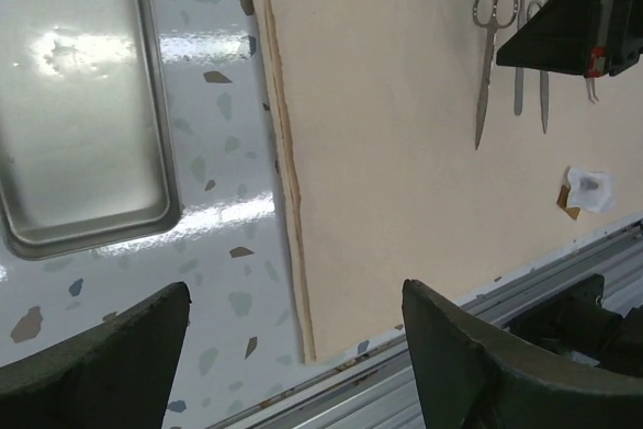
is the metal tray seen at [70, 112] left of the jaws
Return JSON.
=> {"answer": true}
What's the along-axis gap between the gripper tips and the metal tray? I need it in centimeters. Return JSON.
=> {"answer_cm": 11.9}
